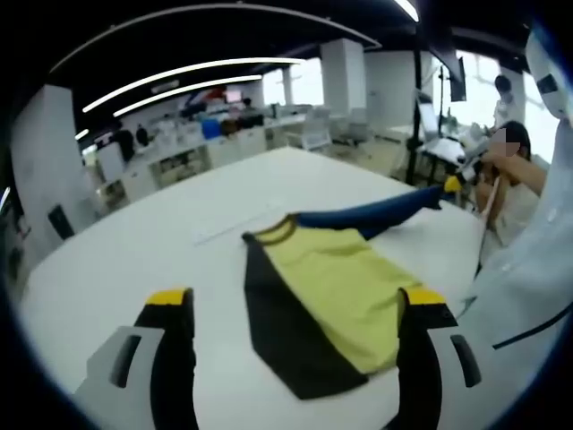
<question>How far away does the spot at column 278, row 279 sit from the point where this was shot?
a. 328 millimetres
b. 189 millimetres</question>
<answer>a</answer>
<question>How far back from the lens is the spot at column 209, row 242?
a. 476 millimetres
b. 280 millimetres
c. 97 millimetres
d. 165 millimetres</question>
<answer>a</answer>
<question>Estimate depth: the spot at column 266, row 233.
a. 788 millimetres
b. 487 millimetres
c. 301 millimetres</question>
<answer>b</answer>
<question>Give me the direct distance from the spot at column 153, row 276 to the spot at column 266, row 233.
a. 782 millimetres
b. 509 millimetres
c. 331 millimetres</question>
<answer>c</answer>
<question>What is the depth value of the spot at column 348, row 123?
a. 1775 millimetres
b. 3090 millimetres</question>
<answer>b</answer>
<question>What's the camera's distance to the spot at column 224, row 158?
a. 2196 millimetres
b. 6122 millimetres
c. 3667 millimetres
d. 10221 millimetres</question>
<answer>a</answer>
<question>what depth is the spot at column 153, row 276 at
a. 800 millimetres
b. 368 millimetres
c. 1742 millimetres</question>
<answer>b</answer>
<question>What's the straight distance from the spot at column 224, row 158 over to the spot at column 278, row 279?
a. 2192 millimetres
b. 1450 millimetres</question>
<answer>a</answer>
